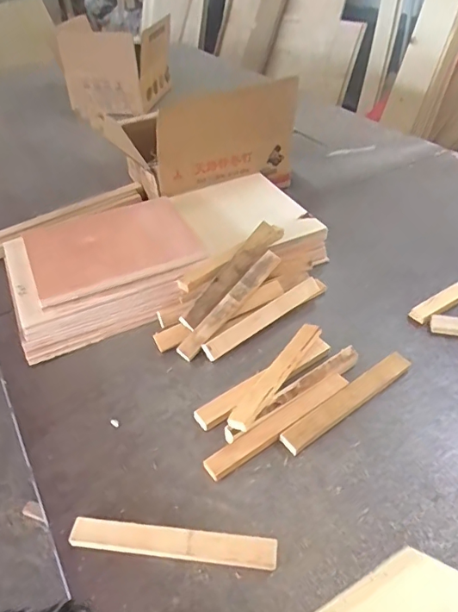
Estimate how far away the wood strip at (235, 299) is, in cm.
96.3
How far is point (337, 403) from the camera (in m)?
0.819
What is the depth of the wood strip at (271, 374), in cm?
84.4
